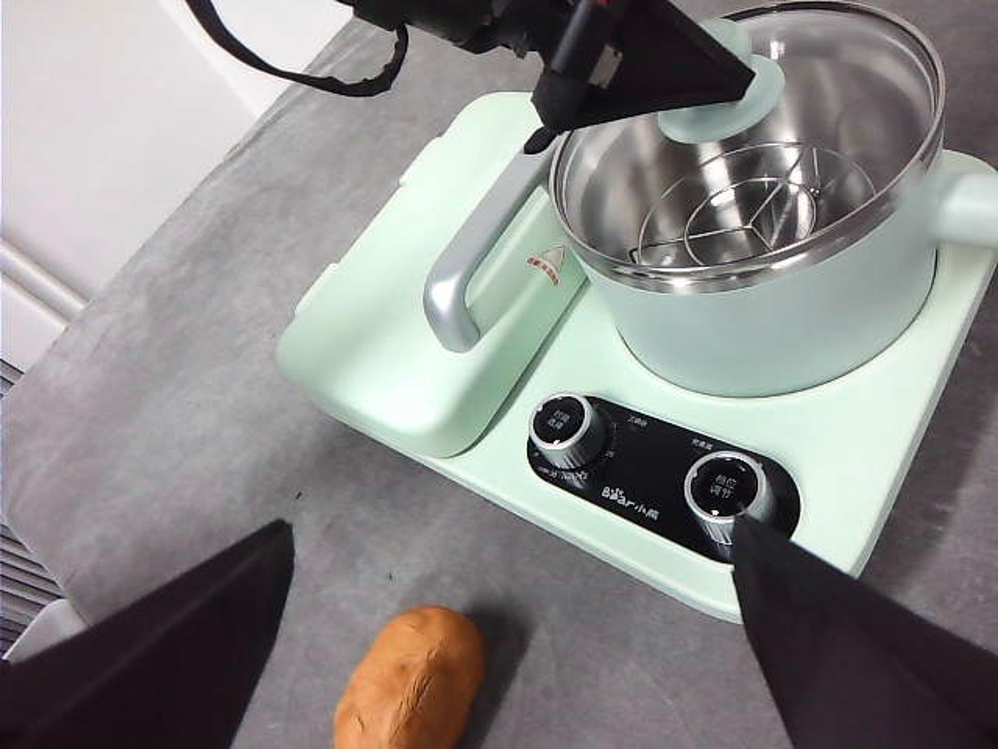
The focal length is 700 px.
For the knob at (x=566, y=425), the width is 3.3 centimetres.
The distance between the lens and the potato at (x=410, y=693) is 32.2 centimetres.
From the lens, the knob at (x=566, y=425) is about 33.4 centimetres away.
